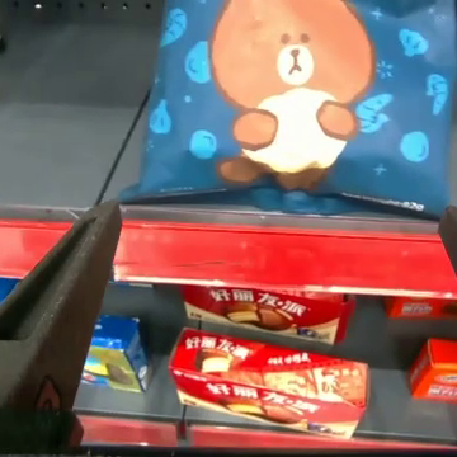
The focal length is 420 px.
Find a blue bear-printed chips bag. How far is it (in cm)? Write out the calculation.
Pixel: (300, 114)
Edge pixels: (149, 101), (450, 108)
Span in the image = sqrt((450 - 149)^2 + (108 - 101)^2) = 301 px
Real span ≈ 16.9 cm
Distance from the camera = focal length * real span / span in the image = 420 * 16.9 / 301 = 23.6 cm
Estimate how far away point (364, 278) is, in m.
0.27
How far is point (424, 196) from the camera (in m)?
0.23
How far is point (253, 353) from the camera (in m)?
0.53
